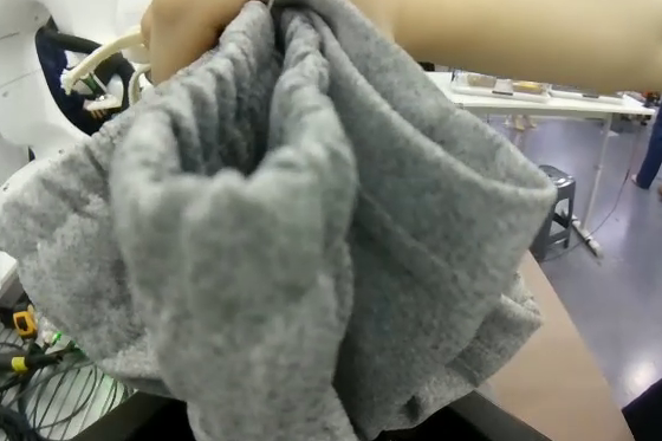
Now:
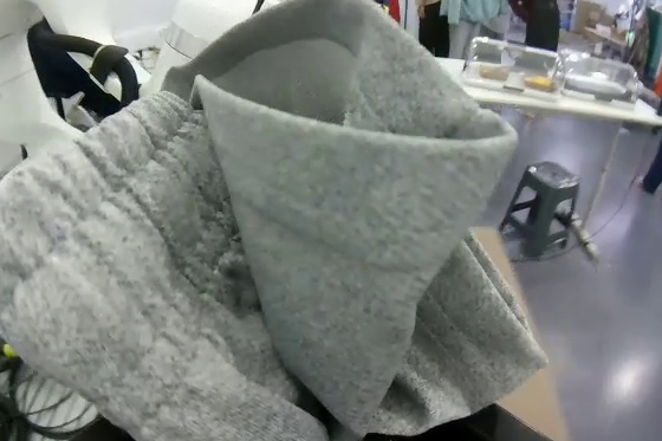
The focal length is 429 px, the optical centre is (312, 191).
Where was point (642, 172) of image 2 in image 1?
[635, 168]
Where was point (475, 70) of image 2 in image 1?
[464, 79]
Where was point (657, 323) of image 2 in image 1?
out of view
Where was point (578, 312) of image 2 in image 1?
[587, 308]
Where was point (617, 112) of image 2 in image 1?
[606, 107]
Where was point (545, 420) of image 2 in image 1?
[583, 377]
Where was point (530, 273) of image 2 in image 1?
hidden
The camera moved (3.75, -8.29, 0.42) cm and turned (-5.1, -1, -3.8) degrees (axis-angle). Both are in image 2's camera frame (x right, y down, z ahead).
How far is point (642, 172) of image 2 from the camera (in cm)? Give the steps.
Same point in image 1: (635, 168)
Lens distortion: too large to triangulate
Estimated depth ~ 279.9 cm
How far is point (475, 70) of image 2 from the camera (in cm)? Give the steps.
Same point in image 1: (464, 79)
Lens distortion: too large to triangulate
Estimated depth ~ 172.5 cm
